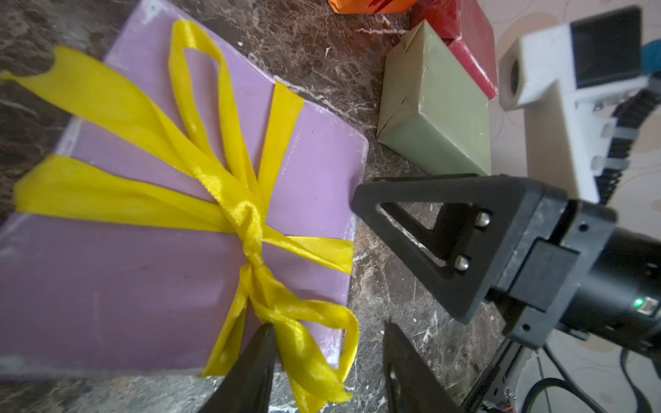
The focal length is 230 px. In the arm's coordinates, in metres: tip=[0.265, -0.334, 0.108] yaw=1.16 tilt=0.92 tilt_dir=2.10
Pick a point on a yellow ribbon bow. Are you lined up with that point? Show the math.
Yellow ribbon bow: pixel (65, 188)
Going straight down, the gripper lands at: (313, 331)
Offset right in the picture: about -0.086 m
Offset up in the picture: about 0.049 m
Picture right, in the arm's axes = (cos(yaw), sin(yaw)) = (cos(1.16), sin(1.16)) = (0.399, 0.917)
Picture up, in the arm's axes = (-sin(yaw), cos(yaw)) = (-0.917, 0.399)
Move = offset right * picture right + offset up * picture up = -0.086 * (0.399, 0.917) + 0.049 * (-0.917, 0.399) = (-0.079, -0.059) m
Target = tip + move = (0.265, -0.334) + (-0.079, -0.059) = (0.186, -0.393) m
Distance to move = sqrt((-0.079)^2 + (-0.059)^2) = 0.099 m
Lined up (within 0.02 m)? 0.099 >= 0.02, so no
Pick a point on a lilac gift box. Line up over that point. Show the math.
Lilac gift box: pixel (115, 297)
Going straight down, the gripper lands at: (313, 331)
Offset right in the picture: about -0.069 m
Offset up in the picture: about 0.018 m
Picture right, in the arm's axes = (cos(yaw), sin(yaw)) = (cos(1.16), sin(1.16)) = (0.399, 0.917)
Picture up, in the arm's axes = (-sin(yaw), cos(yaw)) = (-0.917, 0.399)
Move = offset right * picture right + offset up * picture up = -0.069 * (0.399, 0.917) + 0.018 * (-0.917, 0.399) = (-0.044, -0.056) m
Target = tip + move = (0.265, -0.334) + (-0.044, -0.056) = (0.221, -0.390) m
Distance to move = sqrt((-0.044)^2 + (-0.056)^2) = 0.071 m
Already lined up (within 0.02 m)? 0.071 >= 0.02, so no
